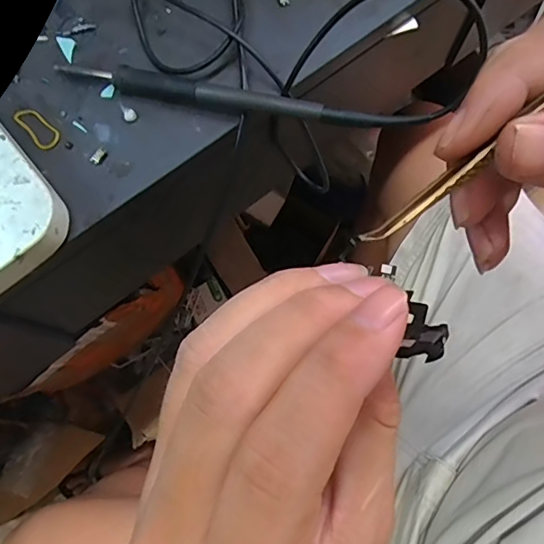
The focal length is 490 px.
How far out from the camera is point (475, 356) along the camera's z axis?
45.8 centimetres

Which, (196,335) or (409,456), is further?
(409,456)

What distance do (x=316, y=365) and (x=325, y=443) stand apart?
17 mm

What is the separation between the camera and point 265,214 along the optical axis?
0.906m

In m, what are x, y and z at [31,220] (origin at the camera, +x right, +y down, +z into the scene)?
(-0.135, -0.029, 0.277)

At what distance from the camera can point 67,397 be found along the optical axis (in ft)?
2.663

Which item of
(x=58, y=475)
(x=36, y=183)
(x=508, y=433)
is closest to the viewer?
(x=36, y=183)

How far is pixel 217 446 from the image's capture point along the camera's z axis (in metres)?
0.121

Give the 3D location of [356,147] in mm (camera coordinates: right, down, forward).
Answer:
(145, -215, 849)

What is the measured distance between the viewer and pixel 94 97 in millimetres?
325

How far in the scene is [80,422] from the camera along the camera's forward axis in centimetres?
84.7

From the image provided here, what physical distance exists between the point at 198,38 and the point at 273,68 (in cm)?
5.7

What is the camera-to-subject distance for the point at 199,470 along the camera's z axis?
122mm

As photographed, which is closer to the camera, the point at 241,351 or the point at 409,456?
the point at 241,351

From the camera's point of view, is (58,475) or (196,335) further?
(58,475)

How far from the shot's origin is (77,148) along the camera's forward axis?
316 mm

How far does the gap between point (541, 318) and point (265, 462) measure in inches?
16.99

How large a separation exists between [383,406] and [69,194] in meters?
0.244

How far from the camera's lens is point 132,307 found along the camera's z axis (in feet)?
2.018

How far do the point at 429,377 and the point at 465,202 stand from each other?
339 mm

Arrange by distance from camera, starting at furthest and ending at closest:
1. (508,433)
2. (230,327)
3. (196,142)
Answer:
(508,433), (196,142), (230,327)

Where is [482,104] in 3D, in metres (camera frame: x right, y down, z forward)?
(0.061, -0.049, 0.143)

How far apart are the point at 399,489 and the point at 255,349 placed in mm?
359
